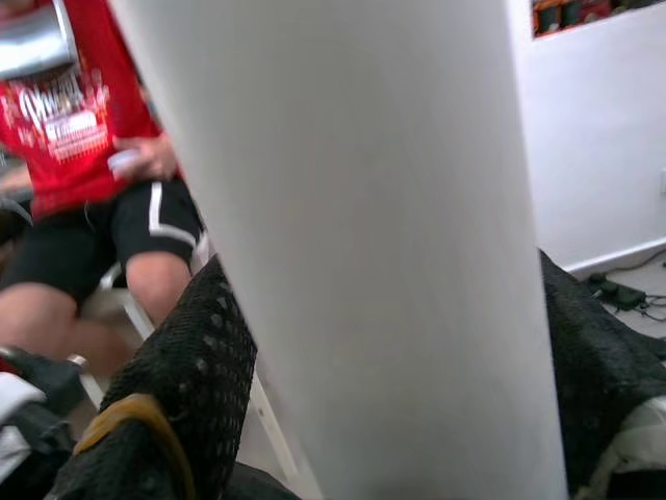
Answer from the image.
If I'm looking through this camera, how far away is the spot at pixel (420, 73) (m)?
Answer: Close to 0.050 m.
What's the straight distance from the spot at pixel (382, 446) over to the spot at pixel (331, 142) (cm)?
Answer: The distance is about 4.3 cm.
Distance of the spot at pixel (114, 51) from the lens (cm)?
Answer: I'd say 89.7 cm.
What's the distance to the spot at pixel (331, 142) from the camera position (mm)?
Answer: Close to 53 mm.
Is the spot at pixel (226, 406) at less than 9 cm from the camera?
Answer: Yes.
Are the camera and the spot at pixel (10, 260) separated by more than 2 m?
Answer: No.
